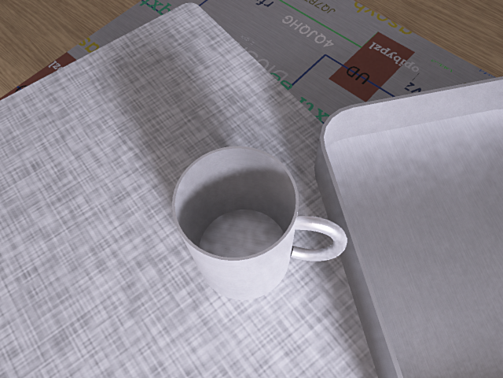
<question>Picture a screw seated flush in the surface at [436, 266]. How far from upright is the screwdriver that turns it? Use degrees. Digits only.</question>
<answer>0</answer>
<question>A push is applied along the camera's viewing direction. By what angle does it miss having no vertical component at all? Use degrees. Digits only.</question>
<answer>62</answer>
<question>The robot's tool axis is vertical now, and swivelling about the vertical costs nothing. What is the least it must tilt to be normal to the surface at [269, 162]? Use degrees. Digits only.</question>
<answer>89</answer>
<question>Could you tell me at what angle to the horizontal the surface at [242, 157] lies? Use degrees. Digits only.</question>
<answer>90</answer>
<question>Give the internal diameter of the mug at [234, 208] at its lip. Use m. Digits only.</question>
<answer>0.082</answer>
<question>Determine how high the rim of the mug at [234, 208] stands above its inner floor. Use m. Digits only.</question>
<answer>0.103</answer>
